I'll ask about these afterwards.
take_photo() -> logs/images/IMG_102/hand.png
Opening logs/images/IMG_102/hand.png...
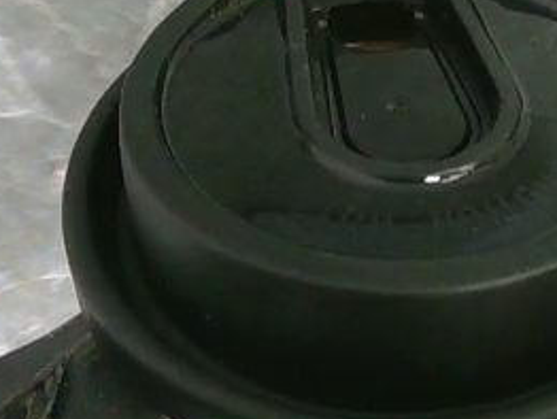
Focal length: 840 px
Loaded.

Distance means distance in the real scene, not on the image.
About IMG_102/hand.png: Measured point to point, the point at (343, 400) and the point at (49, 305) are 5 inches apart.
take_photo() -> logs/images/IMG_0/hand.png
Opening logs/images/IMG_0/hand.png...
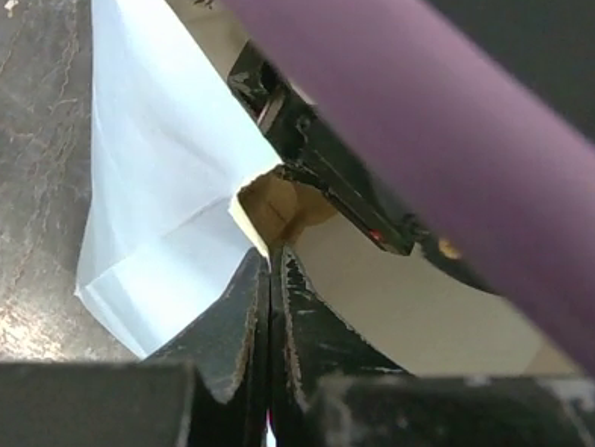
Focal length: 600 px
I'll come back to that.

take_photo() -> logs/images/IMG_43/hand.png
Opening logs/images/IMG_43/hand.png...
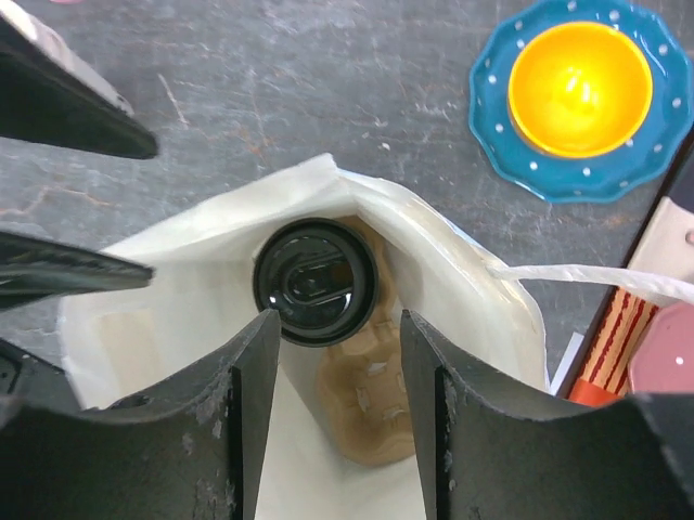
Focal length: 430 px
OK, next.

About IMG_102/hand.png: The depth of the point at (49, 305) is 8 inches.
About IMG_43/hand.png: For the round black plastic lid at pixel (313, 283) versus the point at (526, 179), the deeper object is the point at (526, 179).
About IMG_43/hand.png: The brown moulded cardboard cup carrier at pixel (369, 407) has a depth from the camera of 15 inches.
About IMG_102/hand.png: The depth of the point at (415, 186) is 4 inches.
